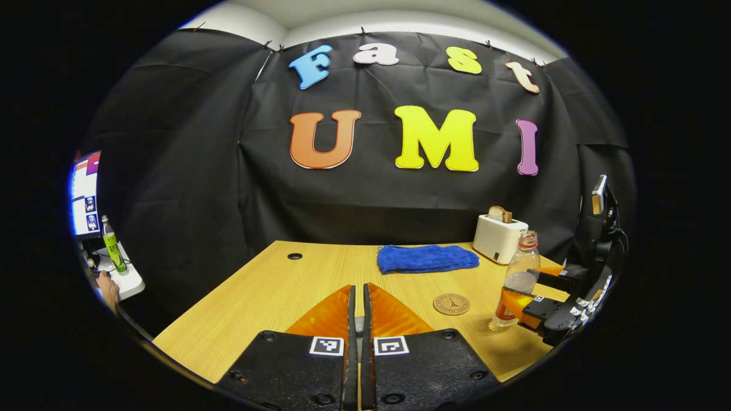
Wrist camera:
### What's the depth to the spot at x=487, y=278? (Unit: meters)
0.444 m

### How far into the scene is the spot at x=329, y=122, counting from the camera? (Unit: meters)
0.739 m

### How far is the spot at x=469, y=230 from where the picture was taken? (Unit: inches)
28.4 in

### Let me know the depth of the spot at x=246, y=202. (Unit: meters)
0.761 m

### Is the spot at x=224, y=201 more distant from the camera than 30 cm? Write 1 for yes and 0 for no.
1

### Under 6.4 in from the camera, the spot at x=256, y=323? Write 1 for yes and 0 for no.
0

